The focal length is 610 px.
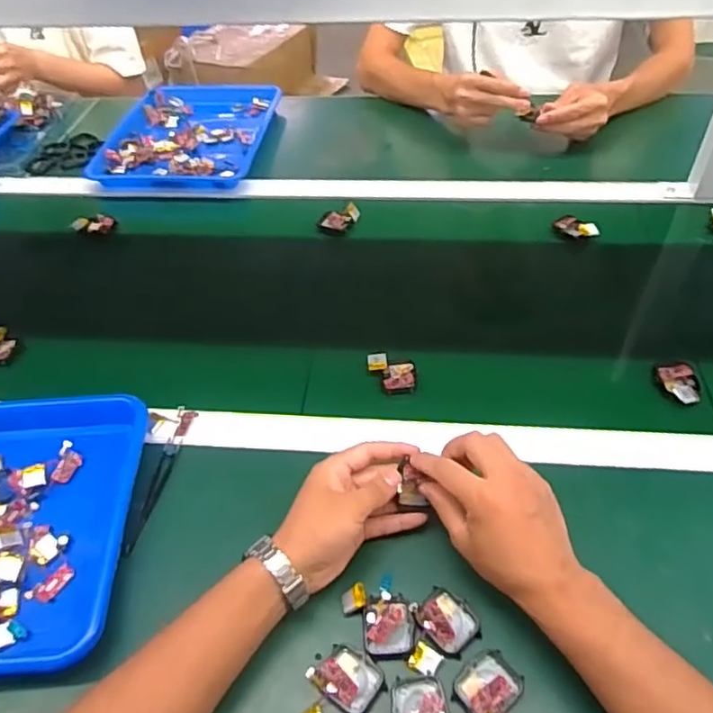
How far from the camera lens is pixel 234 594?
0.423 meters

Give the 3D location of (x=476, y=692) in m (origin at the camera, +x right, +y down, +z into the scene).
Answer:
(0.084, 0.235, 0.420)

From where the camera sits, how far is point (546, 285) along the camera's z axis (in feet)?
3.753

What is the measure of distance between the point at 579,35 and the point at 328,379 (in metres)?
0.797

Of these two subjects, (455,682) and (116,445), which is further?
(116,445)

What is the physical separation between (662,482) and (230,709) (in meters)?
0.391

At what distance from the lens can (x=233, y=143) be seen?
0.977 m

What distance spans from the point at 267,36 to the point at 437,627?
2467 mm

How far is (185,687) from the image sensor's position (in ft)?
1.303

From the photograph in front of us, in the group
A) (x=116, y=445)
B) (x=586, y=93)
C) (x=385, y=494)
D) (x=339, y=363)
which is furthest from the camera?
(x=586, y=93)

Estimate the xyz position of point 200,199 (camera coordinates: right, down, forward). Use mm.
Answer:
(-222, -223, 869)

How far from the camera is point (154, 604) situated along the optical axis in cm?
50.1

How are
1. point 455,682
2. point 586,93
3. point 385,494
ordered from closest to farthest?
point 455,682
point 385,494
point 586,93

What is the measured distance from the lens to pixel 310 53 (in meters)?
2.492

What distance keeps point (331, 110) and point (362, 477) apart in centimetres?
81.1

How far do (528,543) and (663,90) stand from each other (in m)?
0.879

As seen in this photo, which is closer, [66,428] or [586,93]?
[66,428]

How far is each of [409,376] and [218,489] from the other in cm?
21.6

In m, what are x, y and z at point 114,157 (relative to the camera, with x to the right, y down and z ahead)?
(-0.366, -0.301, 0.926)

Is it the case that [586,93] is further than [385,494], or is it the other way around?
[586,93]

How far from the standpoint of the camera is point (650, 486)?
518 mm

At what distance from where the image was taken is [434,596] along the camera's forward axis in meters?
0.463

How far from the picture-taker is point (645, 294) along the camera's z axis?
3.145 feet
